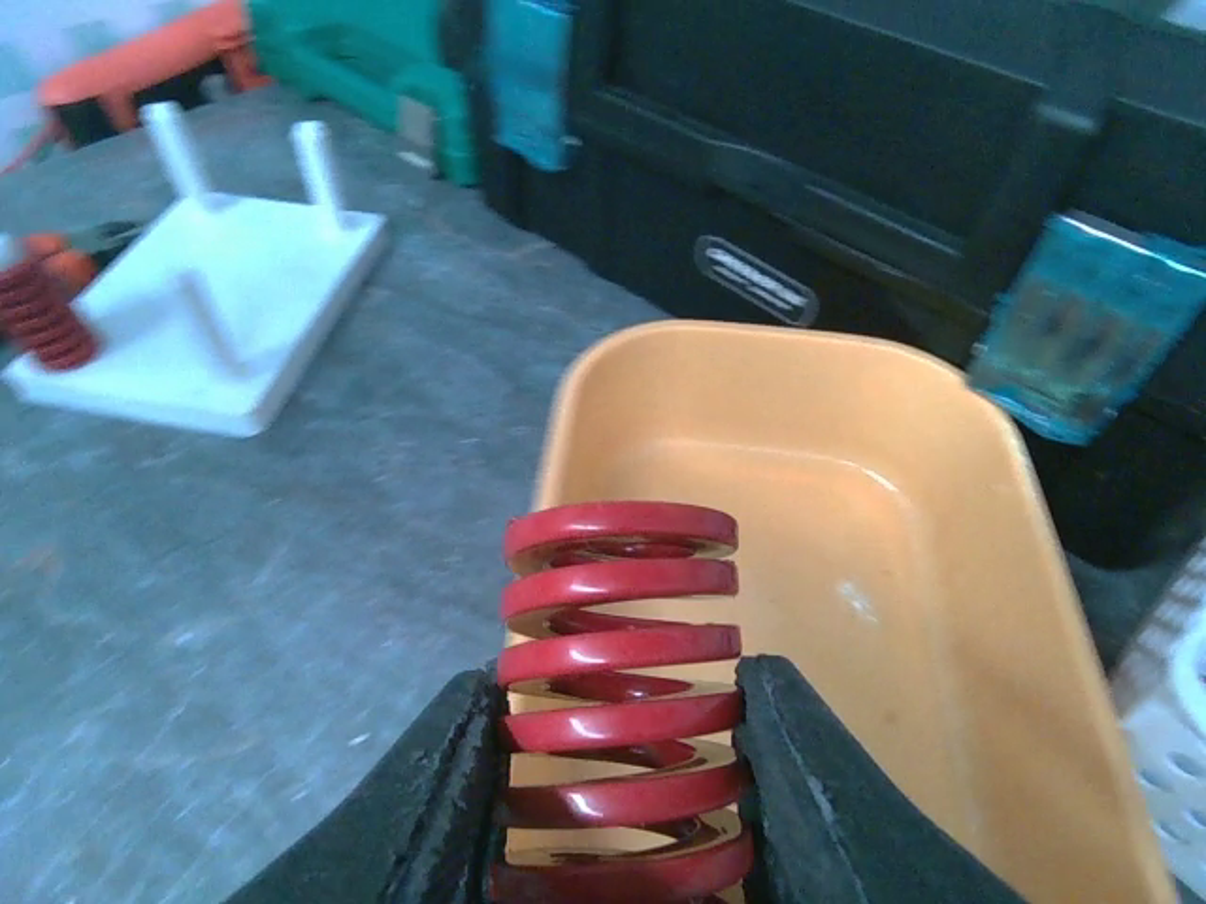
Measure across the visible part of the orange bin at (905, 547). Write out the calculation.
Actual size ≈ 19.9 cm
Edges: (618, 335), (1119, 736)
Size in the image = sqrt((1119 - 618)^2 + (736 - 335)^2) = 642 px
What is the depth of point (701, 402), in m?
0.311
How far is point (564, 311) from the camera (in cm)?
38.9
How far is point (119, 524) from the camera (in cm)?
29.7
